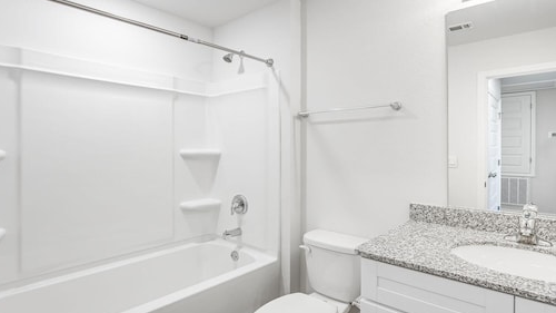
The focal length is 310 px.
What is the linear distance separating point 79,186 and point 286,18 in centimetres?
179

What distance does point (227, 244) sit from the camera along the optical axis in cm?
259

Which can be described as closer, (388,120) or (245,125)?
(388,120)

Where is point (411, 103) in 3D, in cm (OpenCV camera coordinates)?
(77, -31, 171)

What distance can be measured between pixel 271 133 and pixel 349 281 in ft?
3.79

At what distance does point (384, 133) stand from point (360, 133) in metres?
0.16

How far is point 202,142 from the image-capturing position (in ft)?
9.22

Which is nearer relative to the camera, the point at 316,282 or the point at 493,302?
the point at 493,302

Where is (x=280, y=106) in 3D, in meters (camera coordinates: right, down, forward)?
(0.03, -0.36, 2.27)

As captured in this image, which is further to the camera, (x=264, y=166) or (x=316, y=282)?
(x=264, y=166)

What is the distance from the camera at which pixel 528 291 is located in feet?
2.70

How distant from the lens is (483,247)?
1.26 meters

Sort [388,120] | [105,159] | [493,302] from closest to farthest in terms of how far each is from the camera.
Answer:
1. [493,302]
2. [388,120]
3. [105,159]

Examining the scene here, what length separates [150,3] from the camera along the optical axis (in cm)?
246

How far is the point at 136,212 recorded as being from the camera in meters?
2.39

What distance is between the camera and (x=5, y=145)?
1.89 metres

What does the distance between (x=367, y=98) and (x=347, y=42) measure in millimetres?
411

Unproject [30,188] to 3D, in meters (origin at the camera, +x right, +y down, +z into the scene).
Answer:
(-1.44, 0.19, 1.97)

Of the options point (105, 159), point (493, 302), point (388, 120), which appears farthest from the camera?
point (105, 159)

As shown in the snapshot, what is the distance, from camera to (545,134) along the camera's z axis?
4.34ft

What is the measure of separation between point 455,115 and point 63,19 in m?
2.43

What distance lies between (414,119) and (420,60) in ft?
1.08

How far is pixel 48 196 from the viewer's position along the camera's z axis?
2024 millimetres
